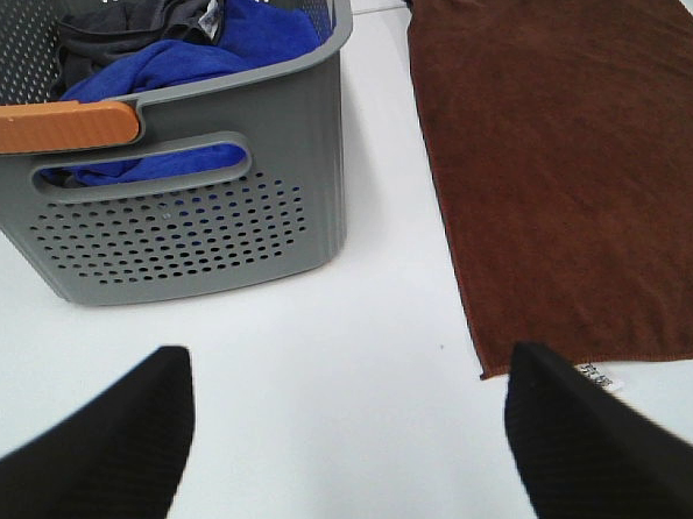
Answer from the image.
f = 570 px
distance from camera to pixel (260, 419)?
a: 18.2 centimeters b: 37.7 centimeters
b
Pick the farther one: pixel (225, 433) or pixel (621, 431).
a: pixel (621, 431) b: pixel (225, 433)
b
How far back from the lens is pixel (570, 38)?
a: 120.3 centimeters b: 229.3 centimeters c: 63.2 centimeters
c
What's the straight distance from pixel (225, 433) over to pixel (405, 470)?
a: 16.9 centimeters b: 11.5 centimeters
b
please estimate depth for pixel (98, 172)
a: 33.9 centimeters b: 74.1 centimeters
a
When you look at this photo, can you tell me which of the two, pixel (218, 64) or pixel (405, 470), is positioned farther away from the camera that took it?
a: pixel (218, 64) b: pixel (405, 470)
a
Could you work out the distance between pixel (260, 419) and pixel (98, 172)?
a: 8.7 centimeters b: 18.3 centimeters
b
